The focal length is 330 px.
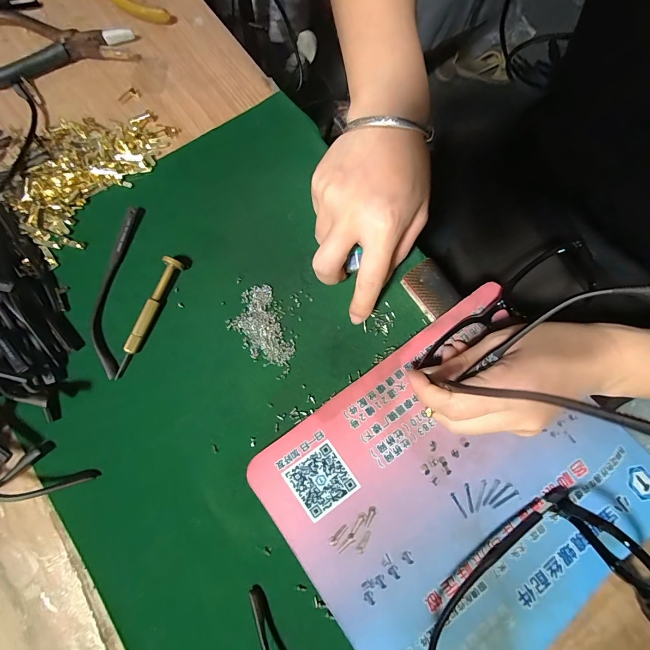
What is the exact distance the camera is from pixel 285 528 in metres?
0.22

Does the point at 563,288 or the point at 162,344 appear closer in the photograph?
the point at 162,344

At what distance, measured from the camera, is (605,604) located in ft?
0.70

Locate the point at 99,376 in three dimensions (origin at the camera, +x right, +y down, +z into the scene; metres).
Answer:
(-0.161, 0.037, 0.235)

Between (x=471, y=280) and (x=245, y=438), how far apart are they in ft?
0.87

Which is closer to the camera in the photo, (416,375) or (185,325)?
(416,375)

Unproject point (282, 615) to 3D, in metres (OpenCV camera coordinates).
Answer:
(-0.027, 0.183, 0.207)

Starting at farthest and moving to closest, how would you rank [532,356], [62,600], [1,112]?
[1,112], [62,600], [532,356]

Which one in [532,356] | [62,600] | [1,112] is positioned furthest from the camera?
[1,112]

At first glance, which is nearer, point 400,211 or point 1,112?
point 400,211

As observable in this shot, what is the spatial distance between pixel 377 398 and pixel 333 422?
0.04 m

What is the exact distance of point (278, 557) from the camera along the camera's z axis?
0.22 meters

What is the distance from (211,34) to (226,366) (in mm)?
312

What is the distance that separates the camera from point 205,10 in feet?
1.02

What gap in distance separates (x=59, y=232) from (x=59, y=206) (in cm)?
2.0

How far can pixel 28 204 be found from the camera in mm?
256

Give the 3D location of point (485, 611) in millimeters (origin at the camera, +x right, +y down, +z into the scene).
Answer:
(102, 183, 210)

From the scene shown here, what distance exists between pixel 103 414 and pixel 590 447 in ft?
1.13

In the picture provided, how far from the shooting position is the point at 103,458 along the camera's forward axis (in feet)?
0.74

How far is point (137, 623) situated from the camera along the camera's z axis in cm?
20.7

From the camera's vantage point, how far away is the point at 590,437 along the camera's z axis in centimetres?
23.6

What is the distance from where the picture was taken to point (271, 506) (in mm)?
220

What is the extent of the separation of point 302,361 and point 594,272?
259 millimetres
